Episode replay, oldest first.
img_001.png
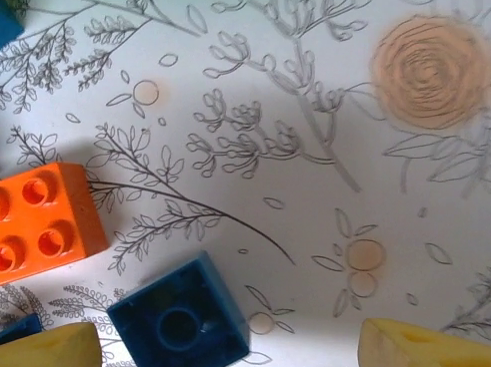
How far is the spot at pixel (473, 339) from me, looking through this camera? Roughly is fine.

~133 millimeters

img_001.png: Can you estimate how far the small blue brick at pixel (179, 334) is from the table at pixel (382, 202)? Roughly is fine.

~81 millimeters

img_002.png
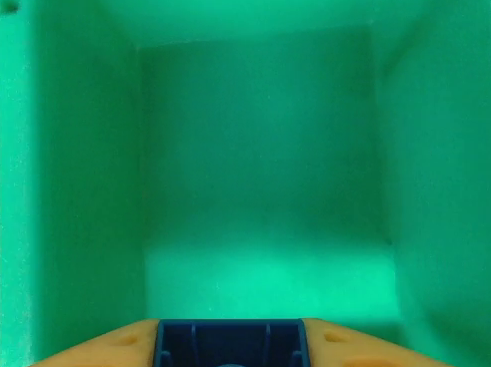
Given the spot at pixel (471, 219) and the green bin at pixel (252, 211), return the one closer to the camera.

the spot at pixel (471, 219)

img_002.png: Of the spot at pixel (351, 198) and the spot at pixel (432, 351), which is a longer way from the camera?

the spot at pixel (351, 198)

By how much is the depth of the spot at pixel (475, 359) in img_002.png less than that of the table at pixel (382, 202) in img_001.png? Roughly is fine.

37 millimeters

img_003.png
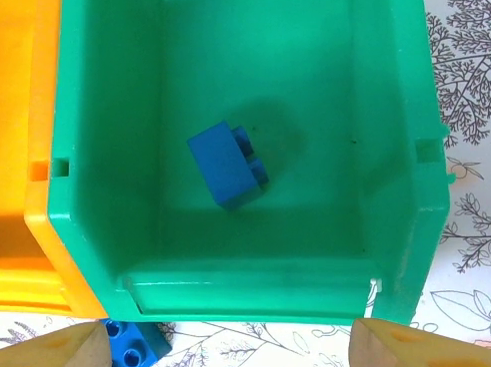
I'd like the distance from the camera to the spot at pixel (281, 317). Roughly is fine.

~151 millimeters

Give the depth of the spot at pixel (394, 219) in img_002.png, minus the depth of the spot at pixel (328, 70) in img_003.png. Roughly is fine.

-48 millimeters

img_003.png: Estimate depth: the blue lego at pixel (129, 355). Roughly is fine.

~172 millimeters

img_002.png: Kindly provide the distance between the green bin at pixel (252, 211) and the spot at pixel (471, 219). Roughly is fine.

~80 millimeters

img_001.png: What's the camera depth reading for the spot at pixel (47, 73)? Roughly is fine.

~136 millimeters

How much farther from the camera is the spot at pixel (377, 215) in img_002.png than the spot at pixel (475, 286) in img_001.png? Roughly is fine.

20 millimeters

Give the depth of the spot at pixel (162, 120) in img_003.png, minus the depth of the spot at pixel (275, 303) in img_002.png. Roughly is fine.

51 millimeters

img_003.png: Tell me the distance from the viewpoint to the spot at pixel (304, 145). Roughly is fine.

~192 millimeters

